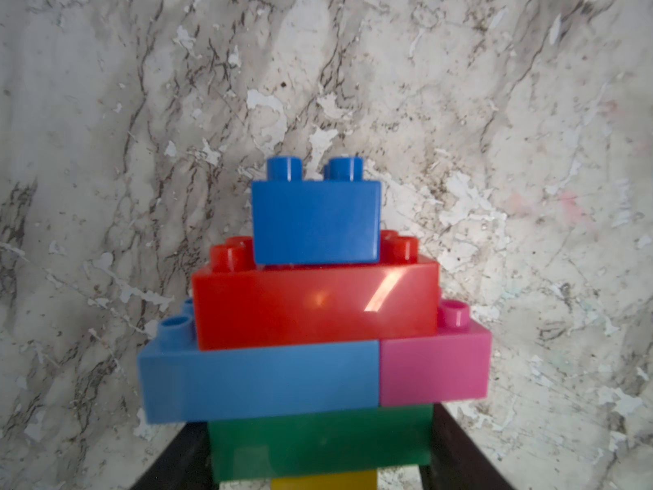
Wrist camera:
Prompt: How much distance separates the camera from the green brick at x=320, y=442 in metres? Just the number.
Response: 0.070

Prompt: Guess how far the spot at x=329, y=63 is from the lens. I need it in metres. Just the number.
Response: 0.131

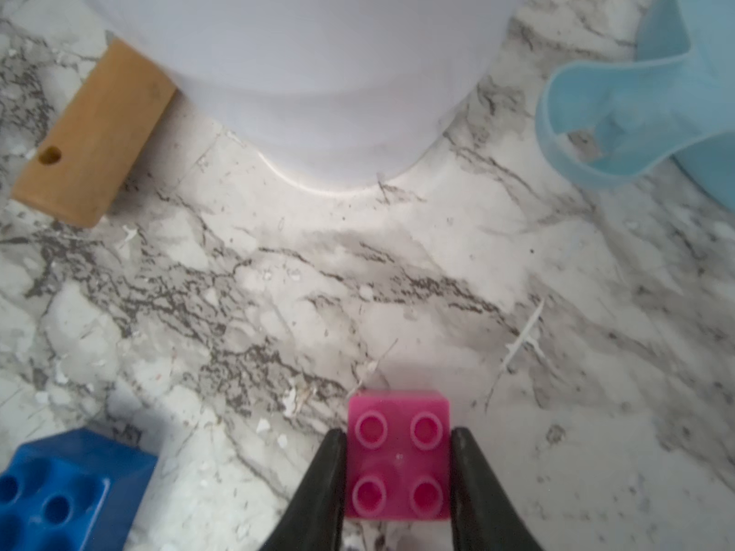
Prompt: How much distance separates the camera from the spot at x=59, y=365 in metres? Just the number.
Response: 0.124

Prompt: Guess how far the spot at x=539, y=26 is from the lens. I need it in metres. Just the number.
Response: 0.141

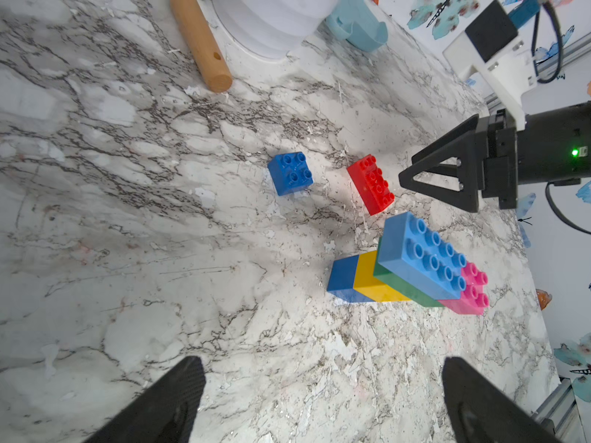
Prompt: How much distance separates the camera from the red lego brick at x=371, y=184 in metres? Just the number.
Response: 0.290

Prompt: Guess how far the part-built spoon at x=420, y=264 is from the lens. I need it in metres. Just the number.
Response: 0.145

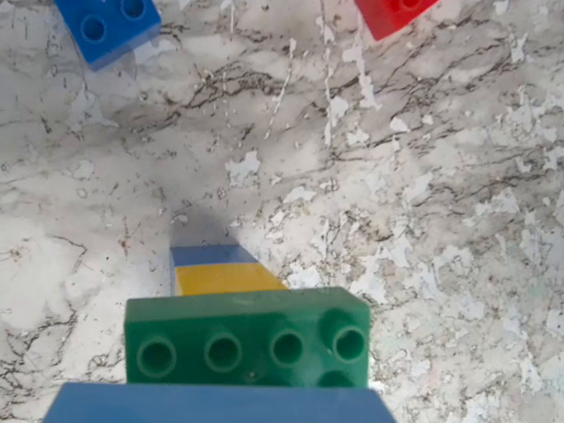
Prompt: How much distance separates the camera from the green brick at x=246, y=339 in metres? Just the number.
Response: 0.112

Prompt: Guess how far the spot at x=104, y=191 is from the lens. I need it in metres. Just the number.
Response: 0.200

